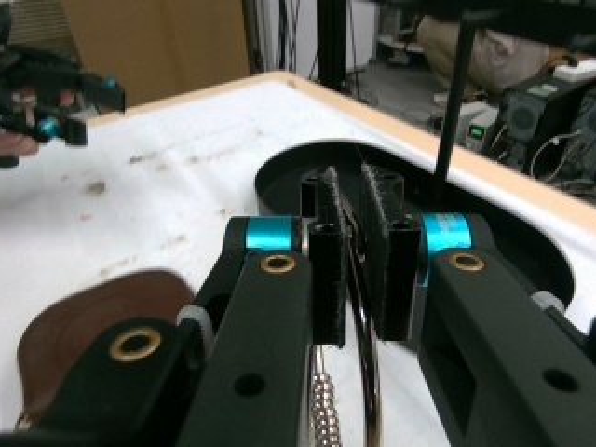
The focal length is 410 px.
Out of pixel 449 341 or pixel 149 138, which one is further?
pixel 149 138

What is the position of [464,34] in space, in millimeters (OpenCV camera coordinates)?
(116, -132, 276)

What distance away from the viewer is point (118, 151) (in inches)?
20.44

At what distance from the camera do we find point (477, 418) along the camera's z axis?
60 mm

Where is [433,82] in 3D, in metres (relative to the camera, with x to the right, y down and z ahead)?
(0.825, -0.859, 2.426)

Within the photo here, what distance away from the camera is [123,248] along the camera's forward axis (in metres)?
0.368

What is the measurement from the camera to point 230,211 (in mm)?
406

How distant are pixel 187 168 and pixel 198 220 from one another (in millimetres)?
107

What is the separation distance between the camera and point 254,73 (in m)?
2.015

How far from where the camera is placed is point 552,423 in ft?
0.141

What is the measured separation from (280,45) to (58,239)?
3.597 ft

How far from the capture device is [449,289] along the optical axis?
6.8 centimetres

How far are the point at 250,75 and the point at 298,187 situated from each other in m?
1.745

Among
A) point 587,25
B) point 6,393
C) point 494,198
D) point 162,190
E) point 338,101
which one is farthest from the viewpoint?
point 338,101

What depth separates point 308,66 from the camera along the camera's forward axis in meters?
1.728

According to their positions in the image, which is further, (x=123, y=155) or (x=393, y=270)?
(x=123, y=155)

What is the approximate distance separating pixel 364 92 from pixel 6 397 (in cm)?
234.9

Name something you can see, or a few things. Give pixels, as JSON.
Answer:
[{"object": "ring", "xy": [369, 373]}]
